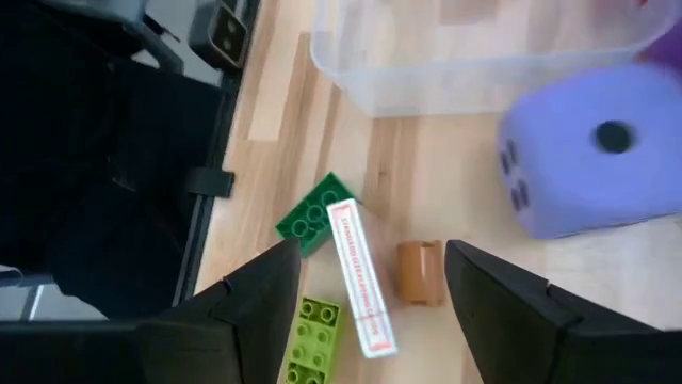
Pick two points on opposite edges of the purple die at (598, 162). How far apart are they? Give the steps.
Actual span ≈ 7.7 cm
Endpoints: (581, 74), (611, 225)
Apparent span = √((611 − 581)² + (225 − 74)²) = 154 px
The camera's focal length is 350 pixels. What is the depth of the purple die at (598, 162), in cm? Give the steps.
Depth = focal length × actual span / apparent span = 350 × 7.7 / 154 = 17.5 cm
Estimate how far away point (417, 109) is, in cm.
27.5
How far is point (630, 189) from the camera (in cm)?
15.8
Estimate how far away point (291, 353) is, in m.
0.253
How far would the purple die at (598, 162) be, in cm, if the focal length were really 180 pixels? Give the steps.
Depth = focal length × actual span / apparent span = 180 × 7.7 / 154 = 9.0 cm
